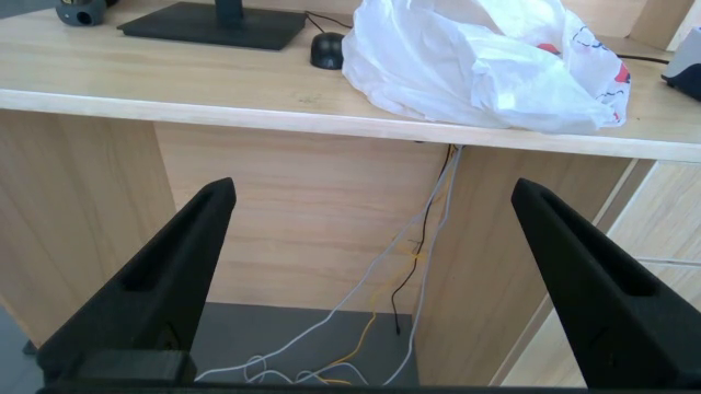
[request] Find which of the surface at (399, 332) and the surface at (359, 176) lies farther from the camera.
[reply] The surface at (399, 332)
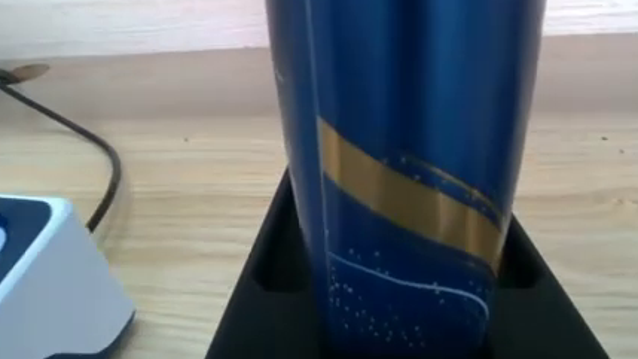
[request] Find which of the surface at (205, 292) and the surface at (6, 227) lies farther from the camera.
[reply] The surface at (205, 292)
